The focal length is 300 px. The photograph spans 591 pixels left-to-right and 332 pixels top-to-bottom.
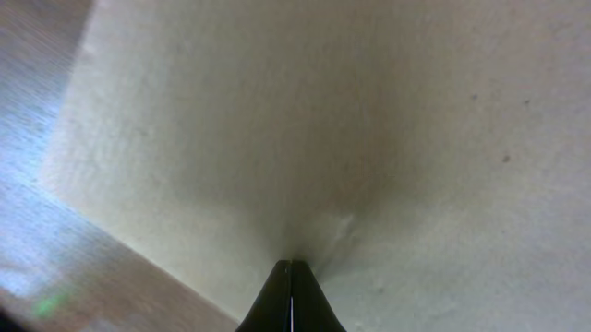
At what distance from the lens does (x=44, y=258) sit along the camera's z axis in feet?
0.827

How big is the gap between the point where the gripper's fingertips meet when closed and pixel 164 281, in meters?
0.180

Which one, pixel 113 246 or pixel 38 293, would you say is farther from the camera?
pixel 38 293

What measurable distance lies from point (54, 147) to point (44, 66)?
60mm

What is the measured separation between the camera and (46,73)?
221 mm

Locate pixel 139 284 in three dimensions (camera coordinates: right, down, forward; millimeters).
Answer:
(-123, 96, 238)

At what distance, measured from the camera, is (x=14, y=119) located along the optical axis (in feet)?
0.764

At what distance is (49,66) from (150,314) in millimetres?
206

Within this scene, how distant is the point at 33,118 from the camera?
22.9 centimetres

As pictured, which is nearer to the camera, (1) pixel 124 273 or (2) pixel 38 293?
(1) pixel 124 273

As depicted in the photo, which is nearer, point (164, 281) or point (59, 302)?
point (164, 281)

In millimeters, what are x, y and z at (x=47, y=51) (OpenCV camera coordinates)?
(-180, -83, 217)

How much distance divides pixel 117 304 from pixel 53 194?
4.11 inches

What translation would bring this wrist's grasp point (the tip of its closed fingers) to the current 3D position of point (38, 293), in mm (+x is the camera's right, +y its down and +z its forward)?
(-223, 78, 166)

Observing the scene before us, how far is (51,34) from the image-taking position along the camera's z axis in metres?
0.214

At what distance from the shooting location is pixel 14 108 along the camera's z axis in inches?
9.10

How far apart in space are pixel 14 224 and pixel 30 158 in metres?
0.064

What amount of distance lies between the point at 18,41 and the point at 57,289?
202mm

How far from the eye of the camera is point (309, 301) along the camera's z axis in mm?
67

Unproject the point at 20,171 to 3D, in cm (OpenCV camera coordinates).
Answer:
(-22.0, 0.5, 24.0)

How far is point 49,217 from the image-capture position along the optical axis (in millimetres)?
243

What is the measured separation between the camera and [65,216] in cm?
24.0

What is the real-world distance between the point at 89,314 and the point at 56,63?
20.6cm
